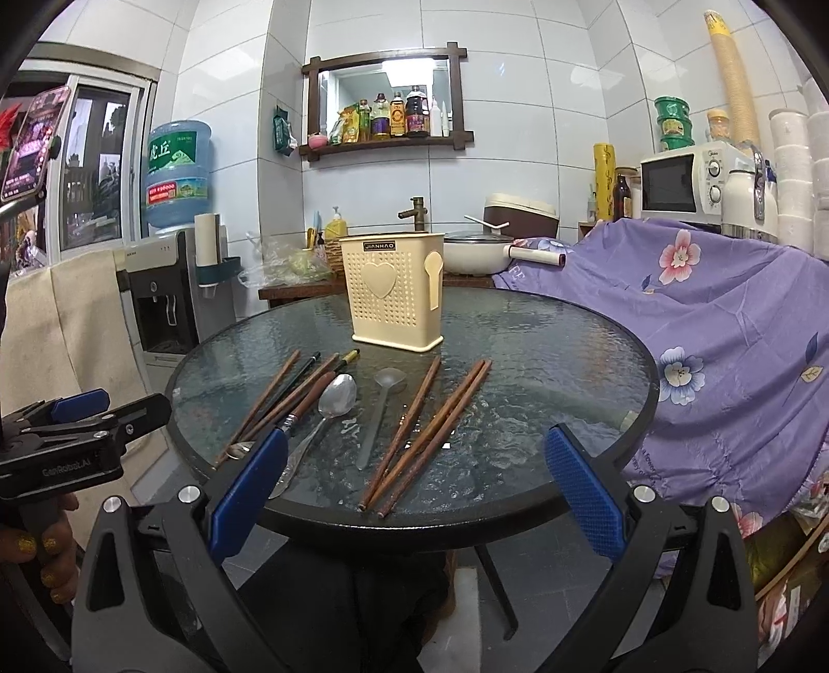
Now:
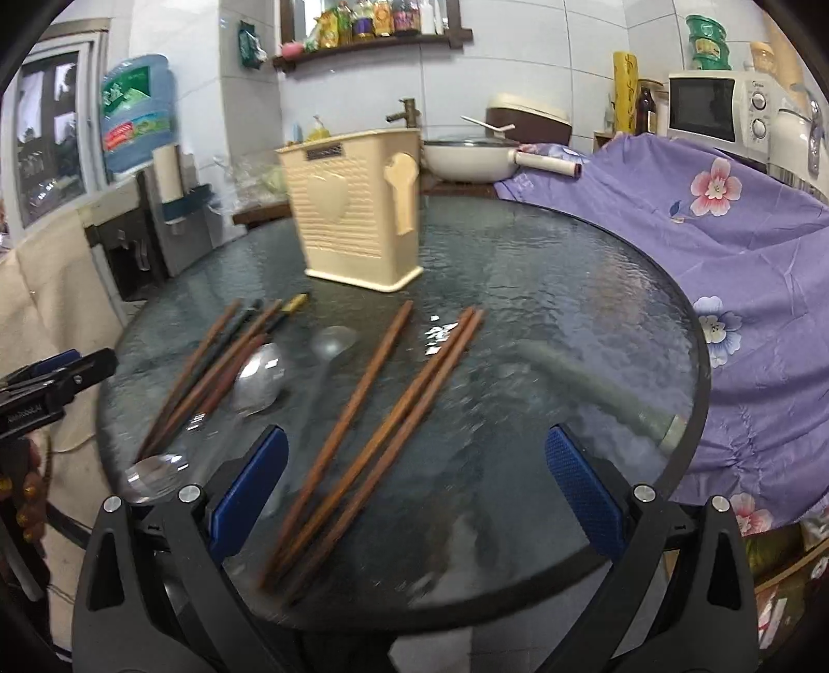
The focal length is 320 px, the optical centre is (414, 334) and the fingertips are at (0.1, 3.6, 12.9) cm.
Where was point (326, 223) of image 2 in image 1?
[375, 299]
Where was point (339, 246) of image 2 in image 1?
[383, 317]
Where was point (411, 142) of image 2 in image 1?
[440, 242]
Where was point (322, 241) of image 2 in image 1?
[369, 313]
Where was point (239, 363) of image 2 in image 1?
[320, 386]
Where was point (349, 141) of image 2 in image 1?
[399, 239]
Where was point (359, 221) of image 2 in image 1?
[402, 299]
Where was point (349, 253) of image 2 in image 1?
[391, 322]
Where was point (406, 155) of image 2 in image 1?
[437, 253]
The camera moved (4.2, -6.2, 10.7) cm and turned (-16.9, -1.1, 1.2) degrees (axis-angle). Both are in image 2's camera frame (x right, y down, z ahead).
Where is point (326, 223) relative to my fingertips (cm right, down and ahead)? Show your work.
In image 1: (375, 299)
Lens distortion: too large to triangulate
Depth: about 30.8 cm
Right of the camera: about -9.0 cm
Down from the camera: about -11.4 cm
Offset = (right, down, depth) - fingertips = (-9.0, -11.4, 30.8) - (0.1, 3.6, 12.9) = (-9.1, -15.0, 17.9) cm
Between the fingers? no
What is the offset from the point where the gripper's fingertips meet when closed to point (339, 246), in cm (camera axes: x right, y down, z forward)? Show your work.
In image 1: (383, 317)
Lens distortion: too large to triangulate
Depth: about 31.8 cm
Right of the camera: about -7.8 cm
Down from the camera: about -9.2 cm
Offset = (right, down, depth) - fingertips = (-7.8, -9.2, 31.8) - (0.1, 3.6, 12.9) = (-7.9, -12.8, 18.9) cm
Between the fingers? no
